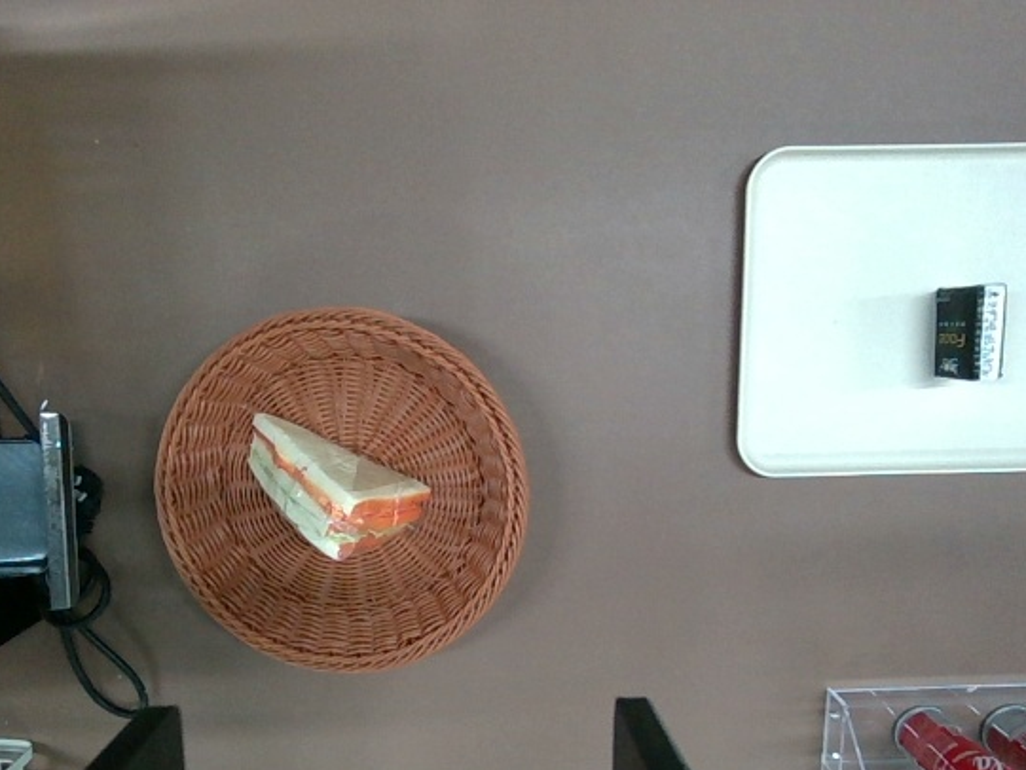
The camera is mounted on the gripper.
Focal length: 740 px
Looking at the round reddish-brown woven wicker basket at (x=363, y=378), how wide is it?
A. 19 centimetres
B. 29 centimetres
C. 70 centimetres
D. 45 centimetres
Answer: B. 29 centimetres
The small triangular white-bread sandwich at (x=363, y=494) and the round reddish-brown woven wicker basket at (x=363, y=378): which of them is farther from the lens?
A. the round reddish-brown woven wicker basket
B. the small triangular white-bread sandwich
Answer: A. the round reddish-brown woven wicker basket
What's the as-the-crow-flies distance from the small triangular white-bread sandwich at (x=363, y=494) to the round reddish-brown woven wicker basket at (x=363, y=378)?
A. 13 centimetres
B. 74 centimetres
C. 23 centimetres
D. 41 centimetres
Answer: A. 13 centimetres
